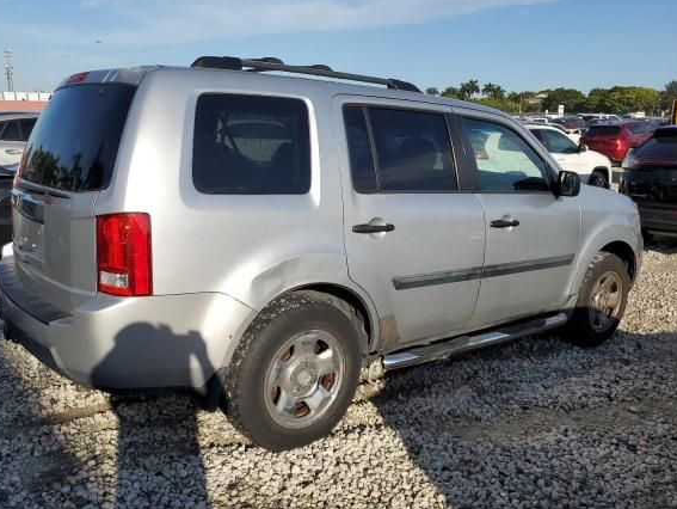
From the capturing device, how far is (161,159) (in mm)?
2753

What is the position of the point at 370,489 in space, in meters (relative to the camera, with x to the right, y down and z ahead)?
(0.15, 1.10, 3.01)

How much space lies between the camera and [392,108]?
3685 millimetres

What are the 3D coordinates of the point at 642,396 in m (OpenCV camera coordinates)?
(1.95, 0.91, 4.14)

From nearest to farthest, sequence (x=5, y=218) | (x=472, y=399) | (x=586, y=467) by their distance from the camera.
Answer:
(x=586, y=467) → (x=472, y=399) → (x=5, y=218)

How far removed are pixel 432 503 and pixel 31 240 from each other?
236cm

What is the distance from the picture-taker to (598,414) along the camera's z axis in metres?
3.87

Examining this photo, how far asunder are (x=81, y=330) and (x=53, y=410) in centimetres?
124

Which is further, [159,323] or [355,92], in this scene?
[355,92]

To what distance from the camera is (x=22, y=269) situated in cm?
341

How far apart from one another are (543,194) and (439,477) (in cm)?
215

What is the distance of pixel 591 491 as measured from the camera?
9.95 ft

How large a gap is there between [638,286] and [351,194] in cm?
475

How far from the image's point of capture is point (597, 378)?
4.42 meters

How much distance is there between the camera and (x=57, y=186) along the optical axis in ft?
9.97

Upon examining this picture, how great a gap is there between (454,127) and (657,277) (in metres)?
4.45

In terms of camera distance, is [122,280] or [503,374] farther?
[503,374]

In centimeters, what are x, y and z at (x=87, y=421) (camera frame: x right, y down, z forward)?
(-142, 94, 360)

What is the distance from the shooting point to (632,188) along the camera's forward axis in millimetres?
8173

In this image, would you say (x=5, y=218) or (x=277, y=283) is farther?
(x=5, y=218)

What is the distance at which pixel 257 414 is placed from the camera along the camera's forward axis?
10.1 ft

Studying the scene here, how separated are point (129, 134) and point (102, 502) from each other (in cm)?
163

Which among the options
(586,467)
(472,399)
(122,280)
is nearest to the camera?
(122,280)
